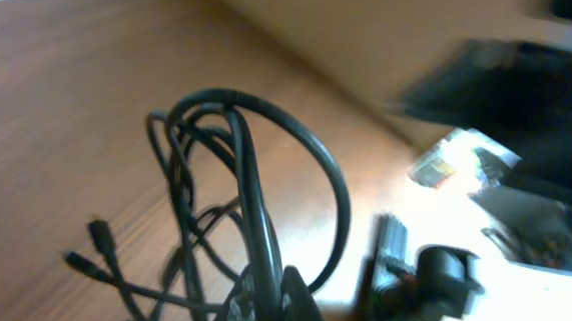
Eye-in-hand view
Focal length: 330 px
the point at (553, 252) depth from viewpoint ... 87.0 in
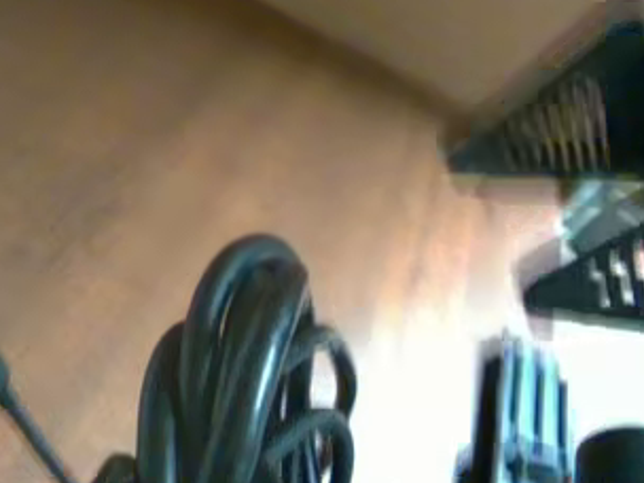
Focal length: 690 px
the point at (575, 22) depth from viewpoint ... 30.7 in
